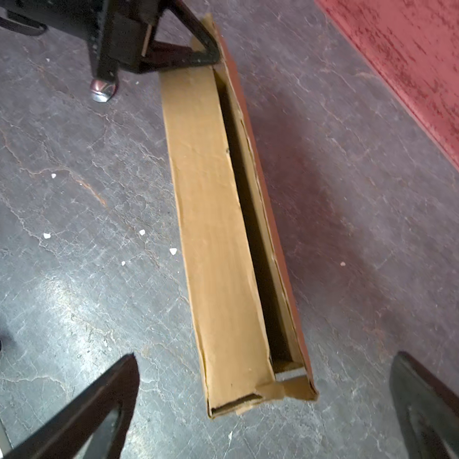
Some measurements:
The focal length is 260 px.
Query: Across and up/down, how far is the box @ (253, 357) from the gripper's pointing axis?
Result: Shift 6 millimeters to the left and 70 millimeters down.
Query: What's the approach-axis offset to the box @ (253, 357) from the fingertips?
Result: 60 millimeters more.
